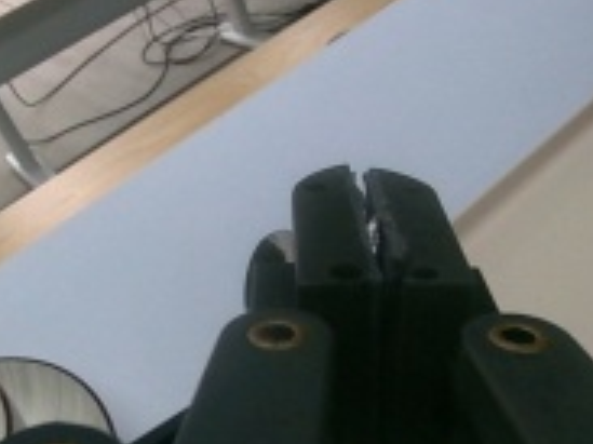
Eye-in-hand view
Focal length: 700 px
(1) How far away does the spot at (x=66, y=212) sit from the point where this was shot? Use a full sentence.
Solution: The distance from the camera to the spot at (x=66, y=212) is 50.4 cm.
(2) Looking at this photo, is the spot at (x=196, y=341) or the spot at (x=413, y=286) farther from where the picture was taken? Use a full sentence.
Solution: Of the spot at (x=196, y=341) and the spot at (x=413, y=286), the one with the larger depth is the spot at (x=196, y=341).
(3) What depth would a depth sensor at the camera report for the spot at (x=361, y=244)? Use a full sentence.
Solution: Seen from the camera, the spot at (x=361, y=244) lies at a depth of 9.7 cm.
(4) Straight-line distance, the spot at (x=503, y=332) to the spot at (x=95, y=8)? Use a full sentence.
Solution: The 3D distance between the spot at (x=503, y=332) and the spot at (x=95, y=8) comes to 191.3 cm.
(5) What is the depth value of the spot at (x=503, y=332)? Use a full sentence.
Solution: Seen from the camera, the spot at (x=503, y=332) lies at a depth of 7.9 cm.
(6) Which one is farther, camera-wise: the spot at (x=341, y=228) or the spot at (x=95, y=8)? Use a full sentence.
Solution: Between the spot at (x=341, y=228) and the spot at (x=95, y=8), the object deeper in the scene is the spot at (x=95, y=8).
